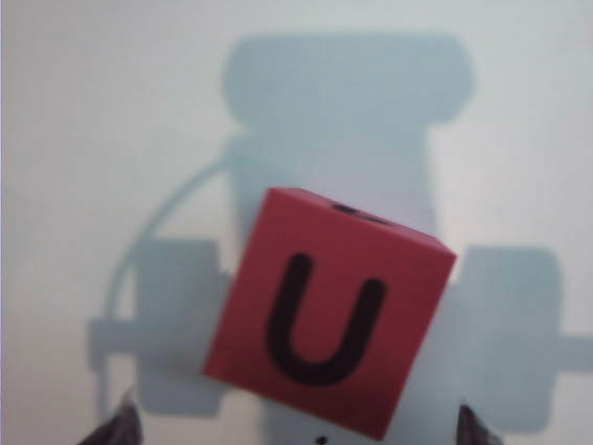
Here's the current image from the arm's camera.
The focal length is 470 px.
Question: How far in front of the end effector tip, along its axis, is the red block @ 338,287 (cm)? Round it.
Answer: Approximately 3 centimetres.

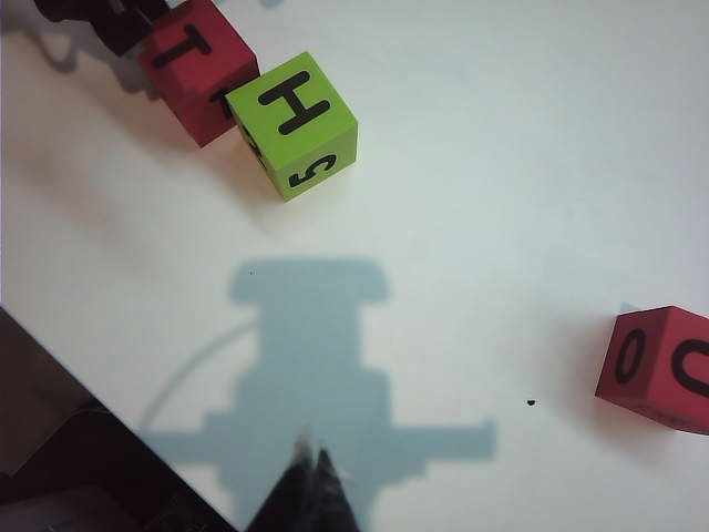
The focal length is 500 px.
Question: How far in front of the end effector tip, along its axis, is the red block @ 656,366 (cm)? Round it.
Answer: Approximately 12 centimetres.

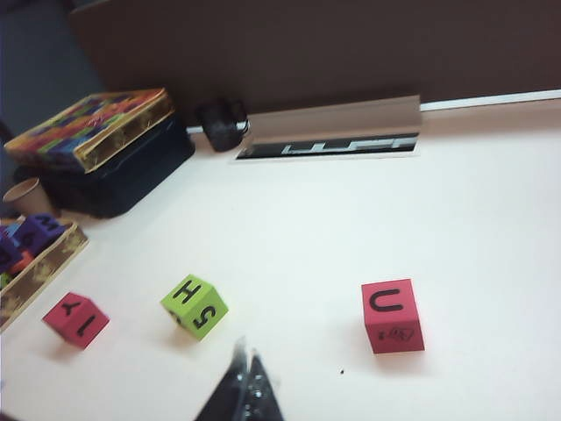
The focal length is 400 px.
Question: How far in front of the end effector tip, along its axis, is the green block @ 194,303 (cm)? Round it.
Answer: Approximately 28 centimetres.

